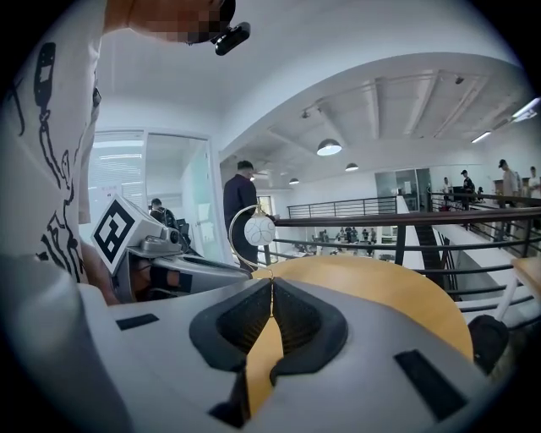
If I drew a straight line from the surface at (303, 132) to the surface at (290, 138), how long would it be? Round it. 0.5 m
How long would a straight line from the surface at (363, 233) to the surface at (348, 272) be? Round it. 5.7 m
Judging by depth only, is the surface at (363, 233) nearer to the viewer than the surface at (196, 291)? Yes or no? no
What distance separates the surface at (303, 132) from the camera? Round it. 3.8 m
Depth of the surface at (370, 236) from the viewer? Round it. 4.8 m
How far is the surface at (348, 272) from me, looking through this camera? Round it. 0.6 m
